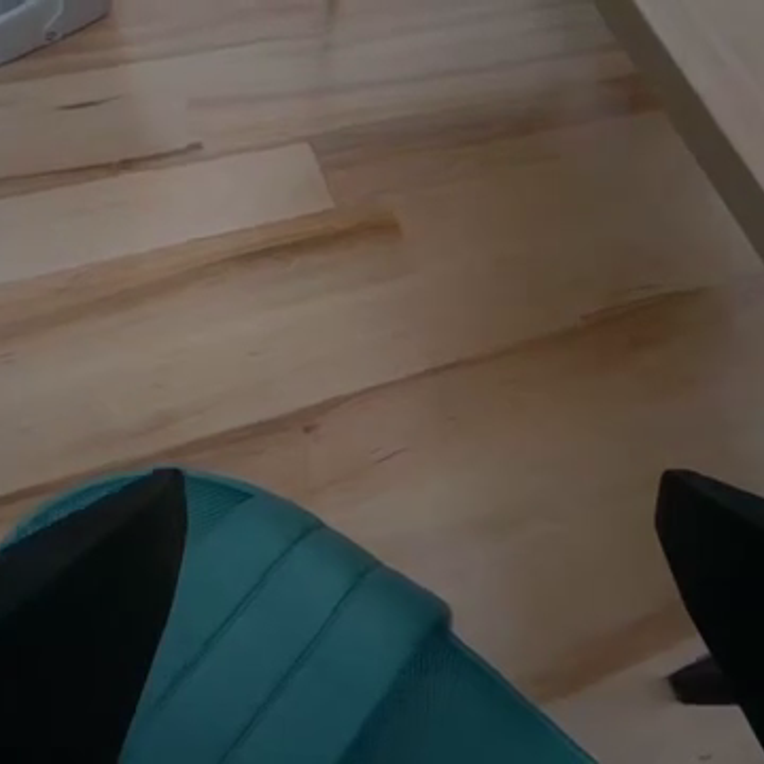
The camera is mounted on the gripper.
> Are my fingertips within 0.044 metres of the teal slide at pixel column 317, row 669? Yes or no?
No
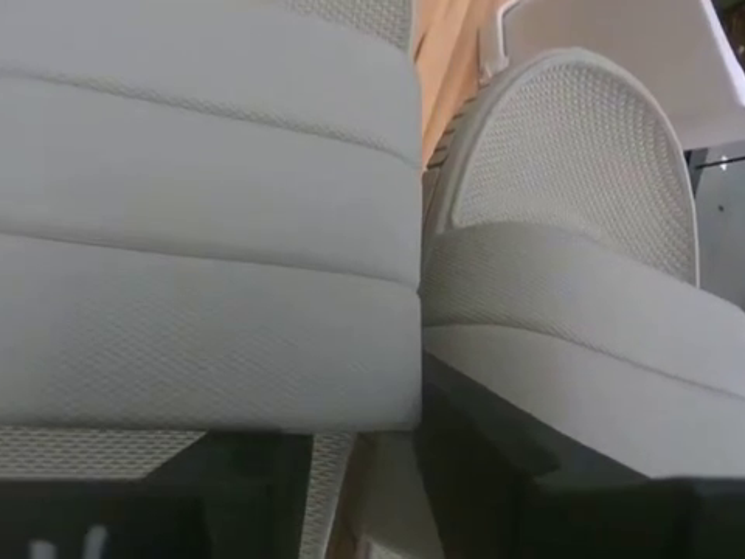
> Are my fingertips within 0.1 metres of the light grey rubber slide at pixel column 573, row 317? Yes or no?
Yes
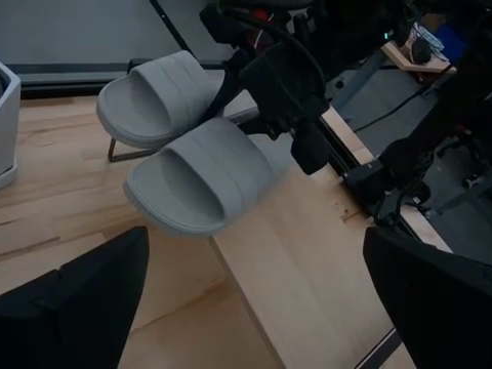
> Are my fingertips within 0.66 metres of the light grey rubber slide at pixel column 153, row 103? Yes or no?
Yes
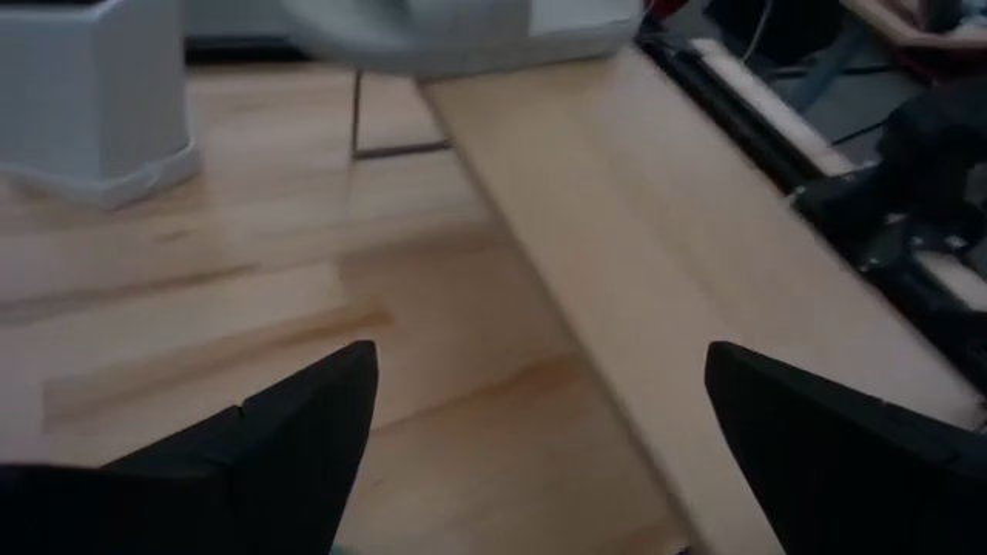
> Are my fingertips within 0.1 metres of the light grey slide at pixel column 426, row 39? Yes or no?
No
